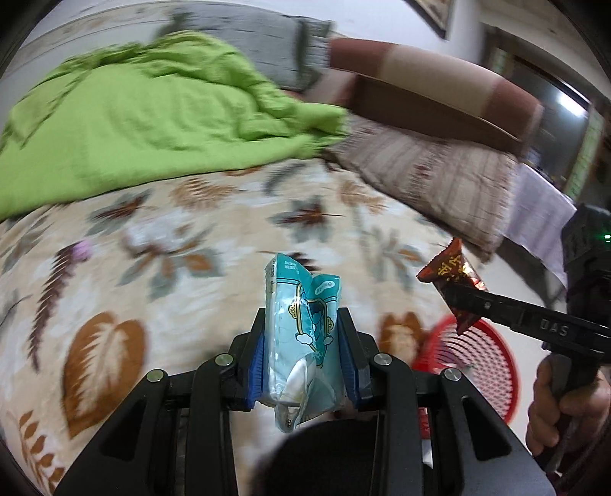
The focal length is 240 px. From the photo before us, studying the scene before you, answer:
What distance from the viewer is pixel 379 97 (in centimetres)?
75.0

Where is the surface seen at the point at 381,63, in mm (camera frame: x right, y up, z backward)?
(295, 732, -645)

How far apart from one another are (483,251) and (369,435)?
566mm

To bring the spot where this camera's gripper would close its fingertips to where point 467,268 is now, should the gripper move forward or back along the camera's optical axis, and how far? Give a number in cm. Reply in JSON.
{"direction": "forward", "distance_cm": 2.5}

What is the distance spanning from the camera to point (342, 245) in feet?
1.27

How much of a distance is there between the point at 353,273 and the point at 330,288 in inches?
8.62

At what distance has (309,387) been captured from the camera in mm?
87

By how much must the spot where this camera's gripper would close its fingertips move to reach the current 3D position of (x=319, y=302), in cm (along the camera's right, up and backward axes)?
(0.8, 1.0, 1.4)

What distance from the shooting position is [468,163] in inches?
20.03

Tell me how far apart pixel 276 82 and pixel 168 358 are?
0.96 meters

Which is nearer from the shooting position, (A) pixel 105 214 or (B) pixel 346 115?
(A) pixel 105 214

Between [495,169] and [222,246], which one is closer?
[222,246]

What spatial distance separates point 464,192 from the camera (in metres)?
0.48

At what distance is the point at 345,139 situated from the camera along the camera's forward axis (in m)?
0.68

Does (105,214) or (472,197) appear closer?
(105,214)

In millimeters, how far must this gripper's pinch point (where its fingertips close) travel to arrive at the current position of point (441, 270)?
118

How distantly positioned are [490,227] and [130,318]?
70.6 centimetres

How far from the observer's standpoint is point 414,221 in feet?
1.67

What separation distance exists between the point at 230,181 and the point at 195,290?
0.30 metres

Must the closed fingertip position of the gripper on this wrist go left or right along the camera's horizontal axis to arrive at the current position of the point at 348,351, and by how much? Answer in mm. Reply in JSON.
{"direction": "right", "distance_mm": 17}

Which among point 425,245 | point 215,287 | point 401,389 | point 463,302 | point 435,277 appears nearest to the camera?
point 401,389

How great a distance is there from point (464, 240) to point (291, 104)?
0.61m

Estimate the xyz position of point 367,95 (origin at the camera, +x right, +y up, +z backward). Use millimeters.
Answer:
(260, 660, -789)

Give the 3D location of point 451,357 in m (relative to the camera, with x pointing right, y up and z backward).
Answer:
(0.238, -0.167, -0.299)

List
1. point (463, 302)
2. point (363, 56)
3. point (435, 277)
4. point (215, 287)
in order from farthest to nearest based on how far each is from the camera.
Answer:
point (363, 56) > point (215, 287) > point (435, 277) > point (463, 302)

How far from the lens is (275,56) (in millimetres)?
659

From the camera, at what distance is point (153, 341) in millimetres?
194
